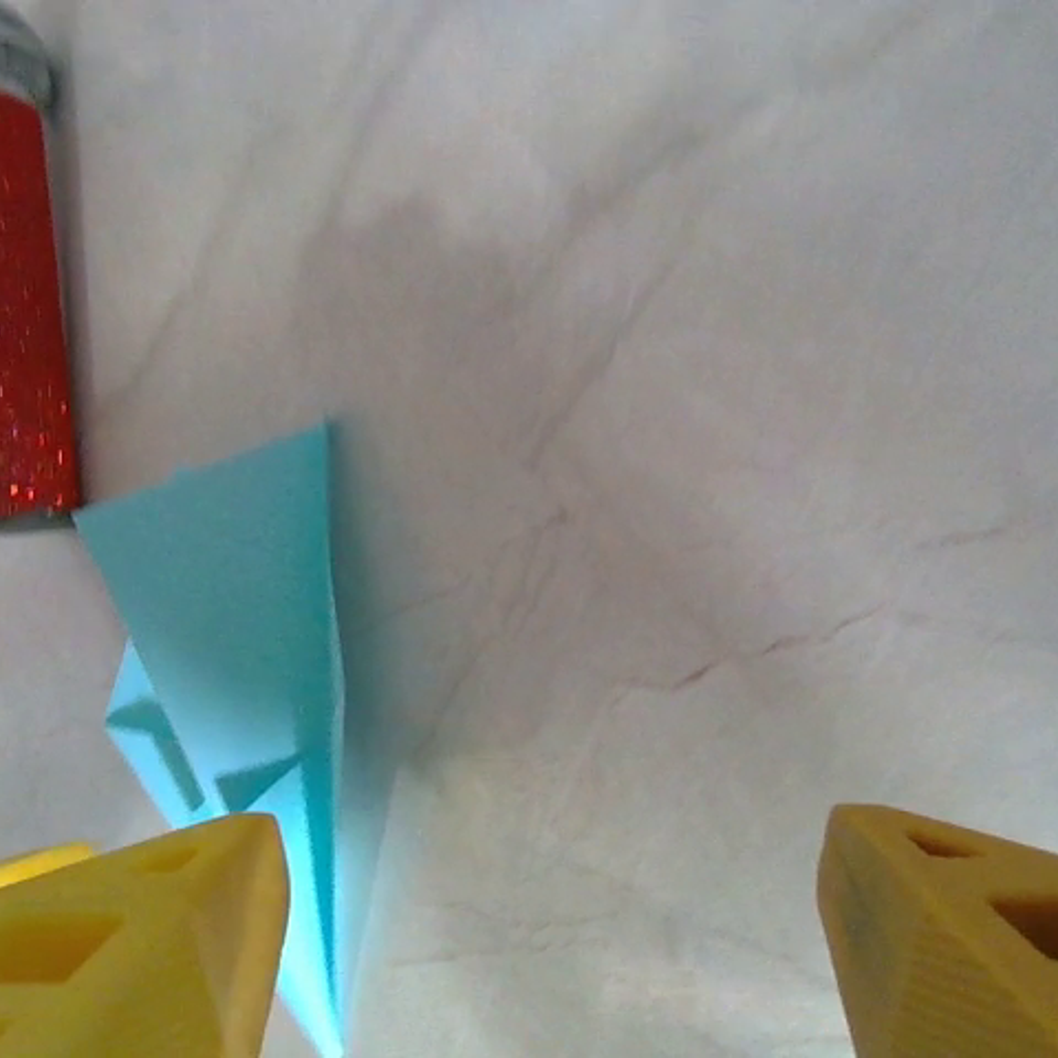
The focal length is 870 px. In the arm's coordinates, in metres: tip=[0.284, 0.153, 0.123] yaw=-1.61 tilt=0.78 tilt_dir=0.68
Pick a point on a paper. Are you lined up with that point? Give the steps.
Paper: at (225, 715)
Where the gripper would land, going straight down: (836, 734)
Gap right in the picture ≈ -0.168 m
Gap up in the picture ≈ -0.002 m
Picture right, in the arm's axes = (cos(yaw), sin(yaw)) = (cos(-1.61), sin(-1.61)) = (-0.039, -0.999)
Picture up, in the arm's axes = (-sin(yaw), cos(yaw)) = (0.999, -0.039)
Move = gap right × picture right + gap up × picture up = -0.168 × (-0.039, -0.999) + (-0.002) × (0.999, -0.039) = (0.005, 0.168) m
New position = tip + move = (0.284, 0.153) + (0.005, 0.168) = (0.289, 0.321) m
Length of the move = √(0.005² + 0.168²) = 0.168 m
Lined up (within 0.02 m)? 0.168 ≥ 0.02, so no
